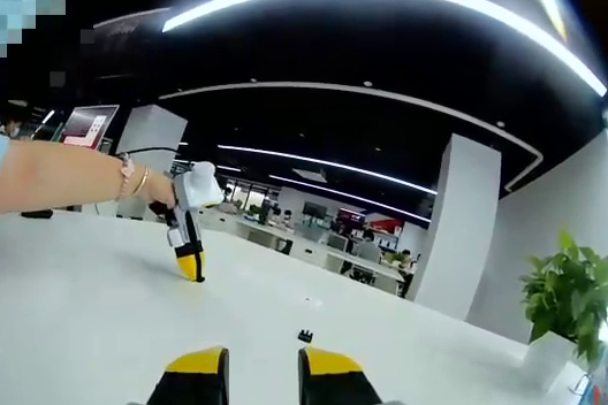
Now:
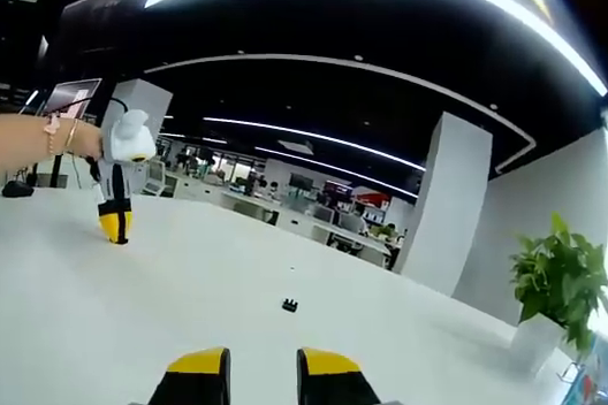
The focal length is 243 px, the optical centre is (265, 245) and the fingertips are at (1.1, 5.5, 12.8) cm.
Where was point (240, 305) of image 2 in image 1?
[256, 334]
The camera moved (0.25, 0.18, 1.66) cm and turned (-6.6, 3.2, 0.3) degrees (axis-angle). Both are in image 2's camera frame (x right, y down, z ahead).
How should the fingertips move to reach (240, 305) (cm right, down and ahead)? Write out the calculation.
Same point in image 1: (256, 334)
Lens distortion: small
With the camera's turn undone = (256, 334) rotated by (6.6, -3.2, -0.3) degrees = (243, 304)
Shift in x = 243 − 240 = 3 px, too small to triangulate
Depth ≈ 29.7 cm
Right of the camera ≈ -3.2 cm
Down from the camera ≈ 7.5 cm
Offset = (right, down, depth) − fingertips = (-3.2, 7.5, 29.7) − (1.1, 5.5, 12.8) = (-4.3, 2.0, 16.9) cm
Between the fingers? no
